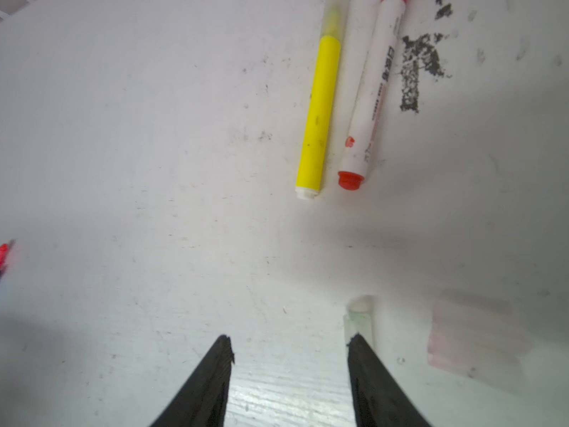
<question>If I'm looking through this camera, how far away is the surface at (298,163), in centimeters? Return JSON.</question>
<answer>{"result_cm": 16.6}</answer>
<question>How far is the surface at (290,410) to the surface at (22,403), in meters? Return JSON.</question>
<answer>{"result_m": 0.298}</answer>
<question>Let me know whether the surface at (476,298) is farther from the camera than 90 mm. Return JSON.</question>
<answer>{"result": true}</answer>
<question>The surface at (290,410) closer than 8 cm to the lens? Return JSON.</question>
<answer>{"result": false}</answer>
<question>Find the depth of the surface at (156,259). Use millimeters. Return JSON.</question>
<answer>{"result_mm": 206}</answer>
